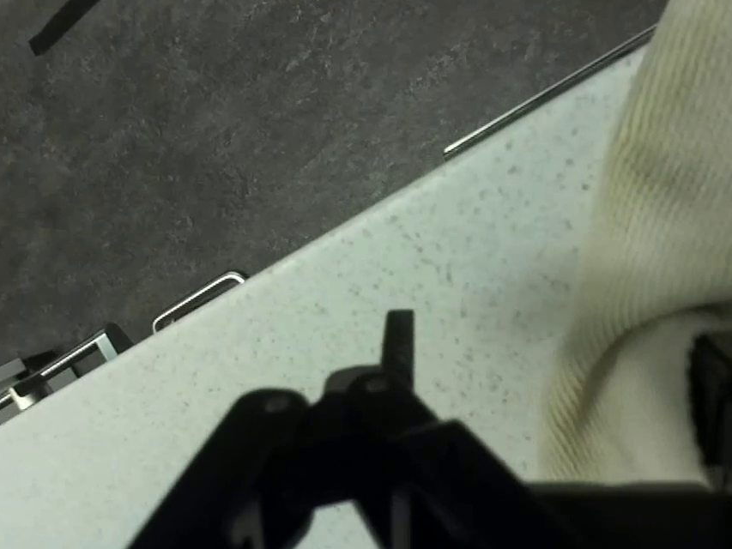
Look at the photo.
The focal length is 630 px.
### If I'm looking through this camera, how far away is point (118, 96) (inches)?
Depth: 63.0 inches.

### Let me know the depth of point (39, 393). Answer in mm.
Depth: 762 millimetres.

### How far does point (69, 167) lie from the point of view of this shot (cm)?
It's about 178.6 centimetres away.

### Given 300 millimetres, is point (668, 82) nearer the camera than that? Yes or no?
Yes.

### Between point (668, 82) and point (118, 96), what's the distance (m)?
Around 1.659 metres, point to point.

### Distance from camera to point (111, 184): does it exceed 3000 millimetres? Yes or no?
No.

